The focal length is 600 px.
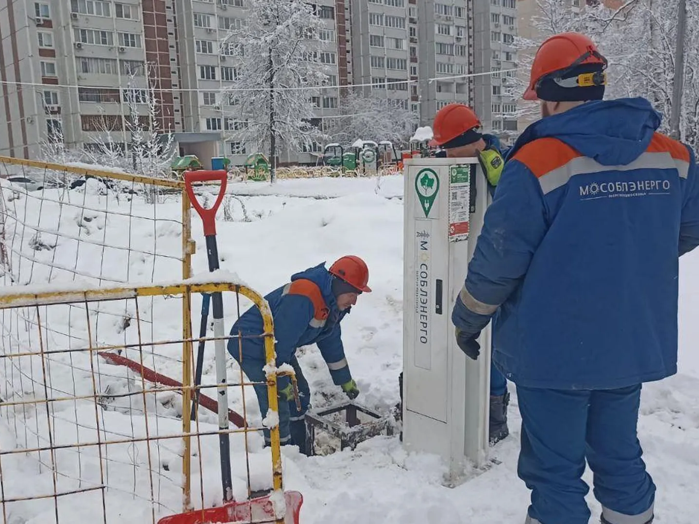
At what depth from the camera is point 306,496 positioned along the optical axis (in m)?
2.91

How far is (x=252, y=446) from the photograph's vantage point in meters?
3.72

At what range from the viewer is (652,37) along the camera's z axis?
1833cm

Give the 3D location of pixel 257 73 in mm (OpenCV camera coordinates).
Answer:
(-4219, -8586, 27361)

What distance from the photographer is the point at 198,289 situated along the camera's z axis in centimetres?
214

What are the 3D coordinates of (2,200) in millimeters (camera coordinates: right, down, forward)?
(-2727, -483, 4651)

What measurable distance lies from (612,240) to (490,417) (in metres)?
1.89

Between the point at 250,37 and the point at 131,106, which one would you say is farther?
the point at 250,37

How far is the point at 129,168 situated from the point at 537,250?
734 inches

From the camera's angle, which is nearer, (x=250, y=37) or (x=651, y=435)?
(x=651, y=435)

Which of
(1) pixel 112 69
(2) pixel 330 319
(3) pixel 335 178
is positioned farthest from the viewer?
(1) pixel 112 69

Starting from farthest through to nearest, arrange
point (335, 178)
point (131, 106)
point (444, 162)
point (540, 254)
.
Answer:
point (335, 178)
point (131, 106)
point (444, 162)
point (540, 254)

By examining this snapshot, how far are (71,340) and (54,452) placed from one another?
9.88 feet

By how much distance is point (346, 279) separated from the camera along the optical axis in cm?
380

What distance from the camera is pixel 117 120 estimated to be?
3985 cm

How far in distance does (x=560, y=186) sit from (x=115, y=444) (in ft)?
8.98

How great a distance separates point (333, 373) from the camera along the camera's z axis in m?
4.26

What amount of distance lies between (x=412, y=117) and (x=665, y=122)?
34.3 meters

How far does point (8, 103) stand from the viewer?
1691 inches

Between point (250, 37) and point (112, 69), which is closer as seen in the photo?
point (250, 37)

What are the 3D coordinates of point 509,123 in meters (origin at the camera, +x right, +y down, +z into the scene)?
(18.20, -15.80, 69.60)

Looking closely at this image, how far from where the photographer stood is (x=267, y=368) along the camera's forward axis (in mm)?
2160

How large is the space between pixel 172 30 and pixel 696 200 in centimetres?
5017
